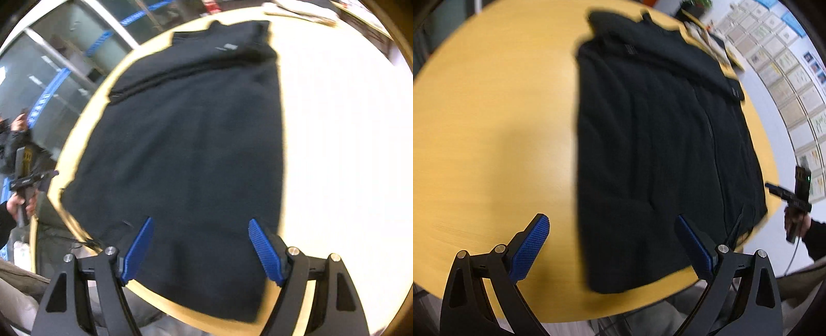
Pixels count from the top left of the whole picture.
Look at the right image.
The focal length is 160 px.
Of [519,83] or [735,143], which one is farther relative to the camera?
[735,143]

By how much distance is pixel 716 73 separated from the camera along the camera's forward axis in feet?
1.11

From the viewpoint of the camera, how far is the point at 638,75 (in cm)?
24.3

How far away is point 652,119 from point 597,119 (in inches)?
3.33

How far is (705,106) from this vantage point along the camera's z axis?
29.9 cm

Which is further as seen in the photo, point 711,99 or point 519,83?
point 711,99

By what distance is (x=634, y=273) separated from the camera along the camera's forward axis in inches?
6.52

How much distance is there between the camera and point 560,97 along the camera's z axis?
0.19m

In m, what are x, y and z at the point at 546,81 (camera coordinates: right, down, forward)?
(-0.102, -0.133, 0.191)

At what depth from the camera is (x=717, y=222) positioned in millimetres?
229

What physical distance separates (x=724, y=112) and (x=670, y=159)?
0.934 ft

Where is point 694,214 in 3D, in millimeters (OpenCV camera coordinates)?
(118, 65, 212)

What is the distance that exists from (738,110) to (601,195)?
1.693 feet

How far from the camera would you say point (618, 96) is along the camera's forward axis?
212mm

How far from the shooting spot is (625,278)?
16.1 cm

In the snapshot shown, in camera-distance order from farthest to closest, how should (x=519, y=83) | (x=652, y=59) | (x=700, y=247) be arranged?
1. (x=652, y=59)
2. (x=519, y=83)
3. (x=700, y=247)

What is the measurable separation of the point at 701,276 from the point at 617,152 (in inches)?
6.13
